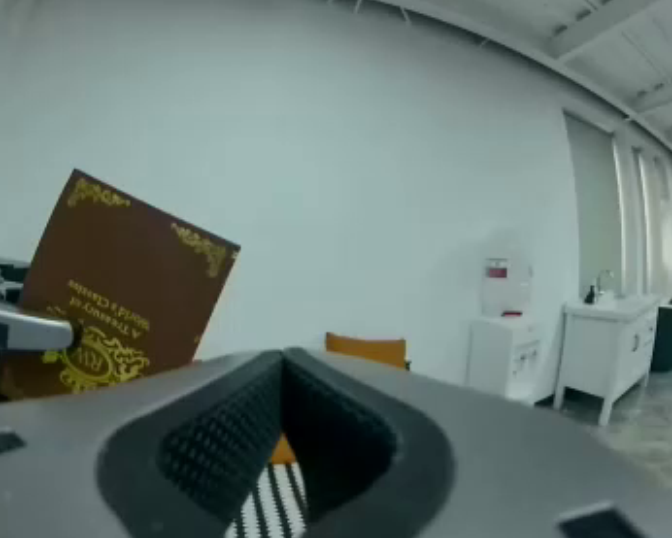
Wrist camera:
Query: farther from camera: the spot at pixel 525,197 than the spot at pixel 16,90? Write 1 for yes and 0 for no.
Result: 1
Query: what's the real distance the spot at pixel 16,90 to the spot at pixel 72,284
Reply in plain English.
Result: I'd say 1.84 m.
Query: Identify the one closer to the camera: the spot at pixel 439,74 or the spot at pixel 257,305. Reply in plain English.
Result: The spot at pixel 257,305 sits closer.
